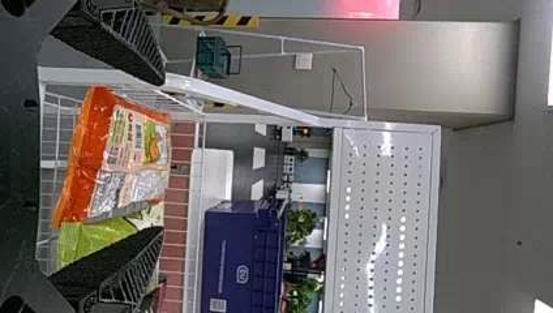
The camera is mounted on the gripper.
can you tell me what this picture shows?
it's a sideways view from a gripper's camera, with shiny packages in a white wire basket, a dark blue box and a white perforated panel.
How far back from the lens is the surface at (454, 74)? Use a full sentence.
The surface at (454, 74) has a depth from the camera of 2.07 m.
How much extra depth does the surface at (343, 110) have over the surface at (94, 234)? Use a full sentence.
Compared with the surface at (94, 234), the surface at (343, 110) is farther from the lens by 1.78 m.
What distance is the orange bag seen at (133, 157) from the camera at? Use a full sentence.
The z-distance from the camera to the orange bag seen at (133, 157) is 0.39 m.
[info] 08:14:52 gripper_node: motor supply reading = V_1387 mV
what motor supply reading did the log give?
the log gave a motor supply reading of V_1387 mV.
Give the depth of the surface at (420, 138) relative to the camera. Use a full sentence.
From the lens, the surface at (420, 138) is about 0.51 m away.
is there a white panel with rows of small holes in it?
yes, there is
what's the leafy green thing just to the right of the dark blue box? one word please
plant
